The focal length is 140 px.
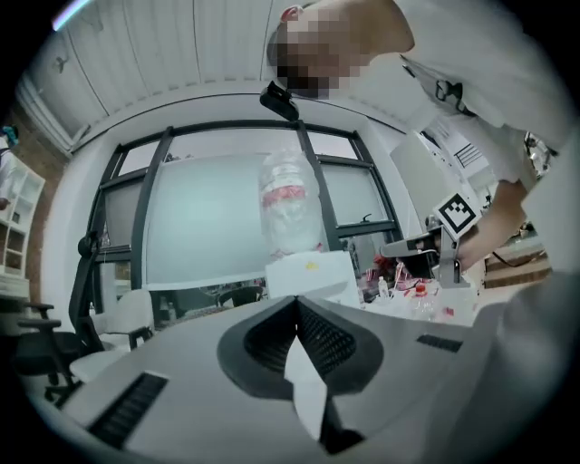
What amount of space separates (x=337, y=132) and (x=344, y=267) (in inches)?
82.88

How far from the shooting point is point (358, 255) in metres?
1.30

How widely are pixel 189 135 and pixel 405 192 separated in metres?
2.63

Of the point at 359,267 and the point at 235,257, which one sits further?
the point at 359,267

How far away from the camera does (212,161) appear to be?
1189 mm

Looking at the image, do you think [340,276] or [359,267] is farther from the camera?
[359,267]

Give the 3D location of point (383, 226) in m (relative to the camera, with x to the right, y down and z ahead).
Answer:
(0.994, -0.056, 1.354)

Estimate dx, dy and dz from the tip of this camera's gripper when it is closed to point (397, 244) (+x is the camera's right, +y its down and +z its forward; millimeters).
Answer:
(212, -26, 140)

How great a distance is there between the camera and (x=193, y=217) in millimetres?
1015

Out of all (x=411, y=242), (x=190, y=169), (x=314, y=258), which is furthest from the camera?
(x=190, y=169)

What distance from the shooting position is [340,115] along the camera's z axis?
151.3 cm

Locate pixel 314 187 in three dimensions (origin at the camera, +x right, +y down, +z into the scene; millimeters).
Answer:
(89, -194, 581)

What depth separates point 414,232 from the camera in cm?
116.2

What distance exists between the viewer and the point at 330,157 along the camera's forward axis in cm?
141.9

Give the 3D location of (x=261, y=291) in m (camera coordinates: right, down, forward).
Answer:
(-0.264, 0.494, 1.052)

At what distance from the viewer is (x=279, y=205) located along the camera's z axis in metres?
0.51

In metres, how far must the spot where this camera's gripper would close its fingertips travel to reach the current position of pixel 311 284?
0.32

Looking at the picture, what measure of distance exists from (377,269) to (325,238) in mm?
768

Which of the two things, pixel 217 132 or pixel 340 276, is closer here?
pixel 340 276

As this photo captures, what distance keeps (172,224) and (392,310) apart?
1.88m

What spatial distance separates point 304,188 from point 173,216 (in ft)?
3.88

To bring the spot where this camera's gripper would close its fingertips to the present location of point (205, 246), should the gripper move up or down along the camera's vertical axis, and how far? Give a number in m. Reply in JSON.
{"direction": "down", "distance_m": 0.066}

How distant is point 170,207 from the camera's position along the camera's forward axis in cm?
98.2

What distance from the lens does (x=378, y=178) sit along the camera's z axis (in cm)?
153.5

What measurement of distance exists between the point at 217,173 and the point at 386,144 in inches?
80.91

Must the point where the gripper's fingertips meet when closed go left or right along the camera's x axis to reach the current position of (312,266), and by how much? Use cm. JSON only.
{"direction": "right", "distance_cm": 5.0}

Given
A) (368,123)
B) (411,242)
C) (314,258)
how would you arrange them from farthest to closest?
(368,123), (314,258), (411,242)
